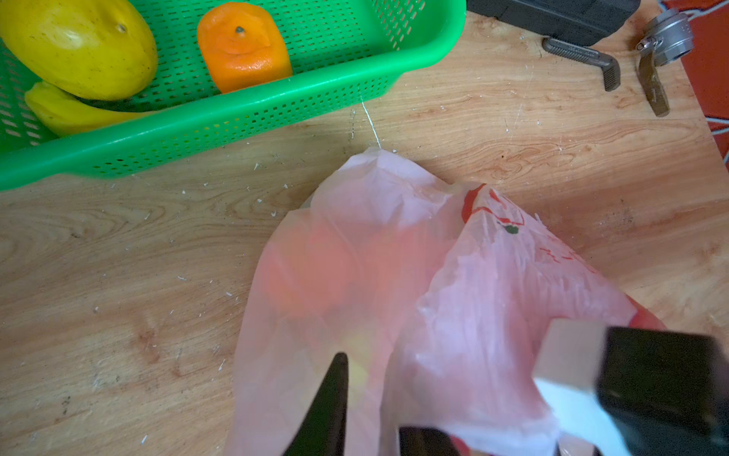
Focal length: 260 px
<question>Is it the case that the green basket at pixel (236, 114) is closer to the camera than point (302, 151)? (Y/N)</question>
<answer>Y</answer>
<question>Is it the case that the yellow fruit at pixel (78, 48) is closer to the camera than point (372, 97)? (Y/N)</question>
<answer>Y</answer>
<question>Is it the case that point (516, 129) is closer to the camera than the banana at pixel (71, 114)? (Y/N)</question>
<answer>N</answer>
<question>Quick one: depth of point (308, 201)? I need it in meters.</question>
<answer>Around 0.244 meters.</answer>
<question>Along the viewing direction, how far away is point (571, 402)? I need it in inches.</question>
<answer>3.5 inches from the camera.</answer>
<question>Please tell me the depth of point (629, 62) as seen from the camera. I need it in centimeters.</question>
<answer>Point (629, 62) sits about 39.4 centimeters away.</answer>
